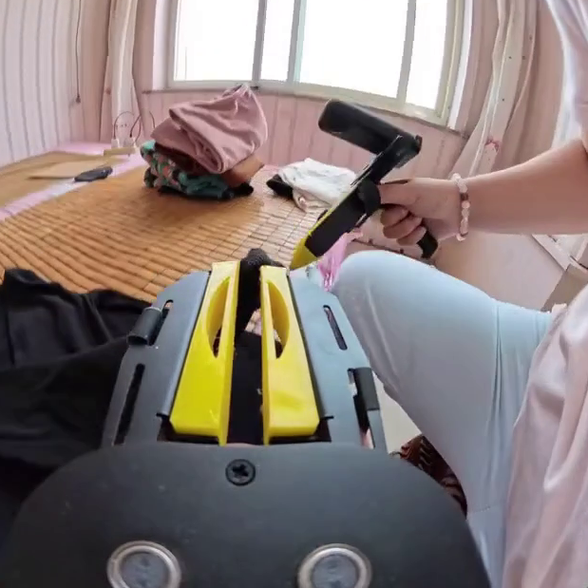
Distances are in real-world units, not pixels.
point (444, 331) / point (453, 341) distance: 1.8 cm
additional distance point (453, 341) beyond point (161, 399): 23.0 cm
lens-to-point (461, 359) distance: 27.7 cm
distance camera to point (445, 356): 29.3 cm
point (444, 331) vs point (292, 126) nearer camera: point (444, 331)
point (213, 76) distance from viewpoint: 146.4 cm
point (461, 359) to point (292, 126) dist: 170.5 cm
